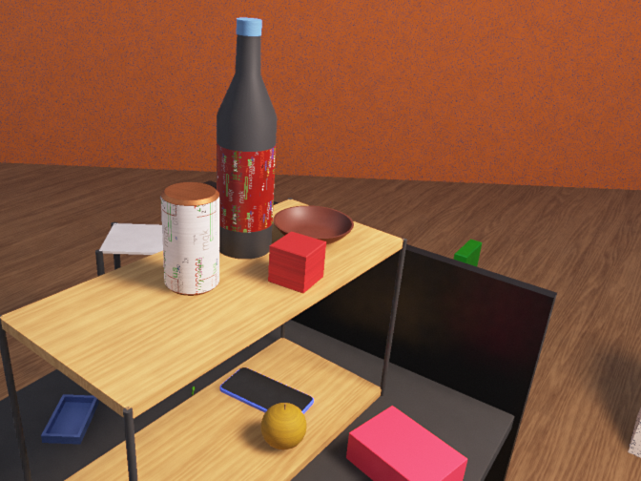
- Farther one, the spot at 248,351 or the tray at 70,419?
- the spot at 248,351
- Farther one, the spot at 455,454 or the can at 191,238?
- the spot at 455,454
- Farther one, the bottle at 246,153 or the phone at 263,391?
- the phone
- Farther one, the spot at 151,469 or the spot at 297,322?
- the spot at 297,322
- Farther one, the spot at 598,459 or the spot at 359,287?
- the spot at 598,459
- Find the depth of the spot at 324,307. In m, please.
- around 1.168 m
